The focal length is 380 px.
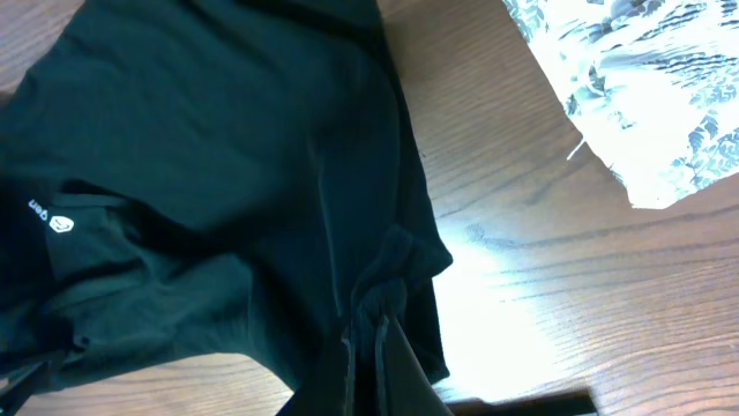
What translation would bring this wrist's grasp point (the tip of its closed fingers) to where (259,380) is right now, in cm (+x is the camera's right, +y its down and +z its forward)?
(-12.0, 16.2, 32.7)

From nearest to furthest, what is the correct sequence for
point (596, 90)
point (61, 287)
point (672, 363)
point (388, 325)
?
1. point (388, 325)
2. point (596, 90)
3. point (672, 363)
4. point (61, 287)

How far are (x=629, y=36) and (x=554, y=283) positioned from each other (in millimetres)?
200

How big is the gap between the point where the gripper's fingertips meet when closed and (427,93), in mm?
238

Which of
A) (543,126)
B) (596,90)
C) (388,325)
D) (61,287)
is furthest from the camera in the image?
(61,287)

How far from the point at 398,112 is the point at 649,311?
278 millimetres

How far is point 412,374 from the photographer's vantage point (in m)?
0.063

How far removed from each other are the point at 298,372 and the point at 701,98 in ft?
1.237

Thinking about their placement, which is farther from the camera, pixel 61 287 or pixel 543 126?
pixel 61 287

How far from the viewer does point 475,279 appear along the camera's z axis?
339 millimetres

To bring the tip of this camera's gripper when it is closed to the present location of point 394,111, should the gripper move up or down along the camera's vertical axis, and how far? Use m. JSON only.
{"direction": "up", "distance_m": 0.107}

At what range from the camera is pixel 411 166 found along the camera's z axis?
0.296m

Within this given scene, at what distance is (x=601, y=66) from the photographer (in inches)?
9.33

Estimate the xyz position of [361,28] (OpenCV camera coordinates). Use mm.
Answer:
(-3, -134, 281)

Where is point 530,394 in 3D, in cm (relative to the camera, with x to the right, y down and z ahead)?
(16.5, 18.8, 37.1)

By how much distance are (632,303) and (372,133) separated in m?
0.270

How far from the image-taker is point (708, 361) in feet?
1.085

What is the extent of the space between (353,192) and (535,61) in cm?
16.4

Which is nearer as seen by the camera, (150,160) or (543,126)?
(543,126)

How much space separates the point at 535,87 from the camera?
0.279 meters

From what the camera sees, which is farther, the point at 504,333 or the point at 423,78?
the point at 504,333

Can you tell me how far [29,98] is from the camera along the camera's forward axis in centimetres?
33.7

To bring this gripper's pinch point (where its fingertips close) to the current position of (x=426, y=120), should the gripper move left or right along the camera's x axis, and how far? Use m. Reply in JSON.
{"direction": "right", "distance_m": 0.049}

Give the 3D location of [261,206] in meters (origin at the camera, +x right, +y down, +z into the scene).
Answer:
(-0.094, 0.000, 0.339)

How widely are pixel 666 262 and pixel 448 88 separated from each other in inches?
9.14

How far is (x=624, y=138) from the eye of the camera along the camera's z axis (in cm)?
24.7

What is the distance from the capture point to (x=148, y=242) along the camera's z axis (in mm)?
358
